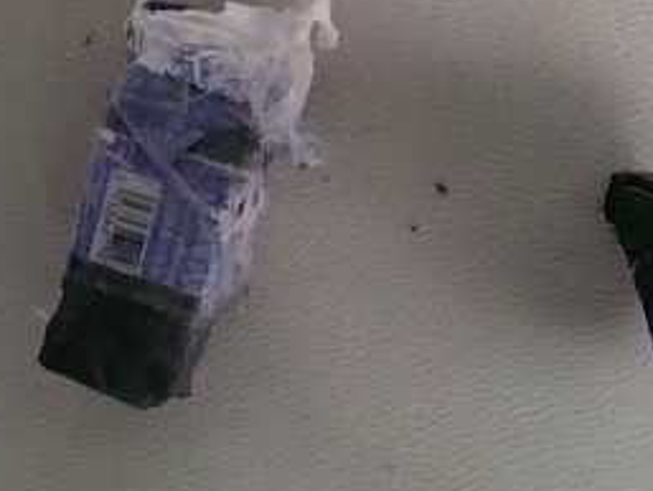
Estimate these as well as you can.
### which one is more distant the small wrapped scrap located at (181, 192) or pixel (377, 466)
pixel (377, 466)

### How far off is pixel (583, 293) from whoever took this picture? No need to be exact.
4 in

### So how far away from us is pixel (151, 31) in this picture? No need to be exact.
3 in

### Pixel (273, 108) or pixel (557, 441), which one's closer?
pixel (273, 108)

### In this picture, how far from the camera is pixel (555, 237)? No need to be exact.
4 in

### If I'm looking through this camera, how far away is pixel (618, 80)? No need to be exact.
4 in

